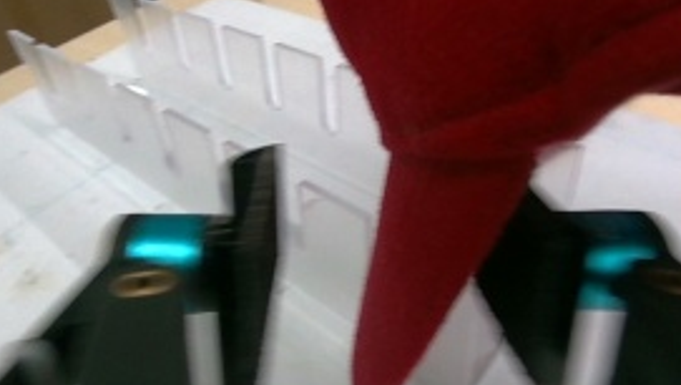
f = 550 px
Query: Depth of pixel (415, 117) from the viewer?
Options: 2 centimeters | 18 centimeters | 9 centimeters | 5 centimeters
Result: 9 centimeters
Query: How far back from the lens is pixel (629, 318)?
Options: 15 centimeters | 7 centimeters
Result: 7 centimeters
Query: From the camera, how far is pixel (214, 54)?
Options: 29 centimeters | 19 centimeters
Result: 29 centimeters
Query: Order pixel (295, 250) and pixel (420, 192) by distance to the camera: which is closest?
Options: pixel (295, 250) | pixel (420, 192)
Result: pixel (420, 192)
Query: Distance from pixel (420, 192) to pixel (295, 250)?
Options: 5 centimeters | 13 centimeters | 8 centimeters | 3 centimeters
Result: 13 centimeters
